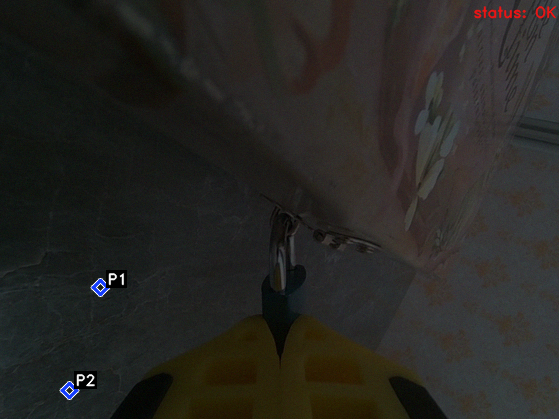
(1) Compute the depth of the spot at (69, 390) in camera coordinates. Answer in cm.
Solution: 13.2
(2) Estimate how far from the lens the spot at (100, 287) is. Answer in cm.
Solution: 12.6
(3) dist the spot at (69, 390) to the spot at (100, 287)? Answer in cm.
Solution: 4.5
